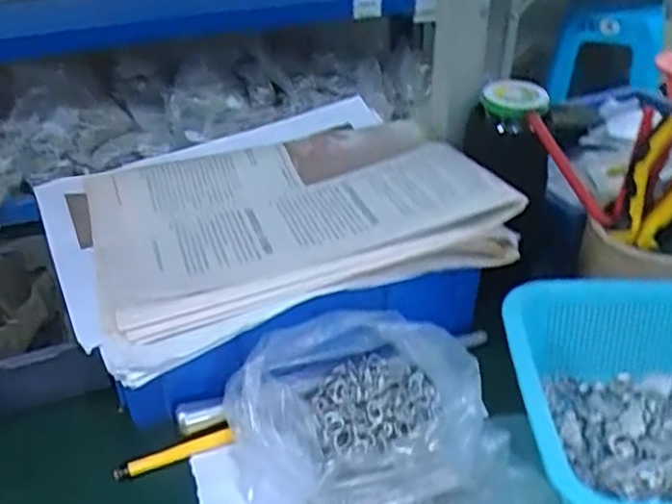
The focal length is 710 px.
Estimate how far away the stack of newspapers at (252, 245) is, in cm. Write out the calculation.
Edge pixels: (74, 329), (526, 196)
True span ≈ 36.4 cm
Span in pixels = √((526 − 74)² + (329 − 196)²) = 471 px
Depth = focal length × true span / span in pixels = 710 × 36.4 / 471 = 54.9 cm
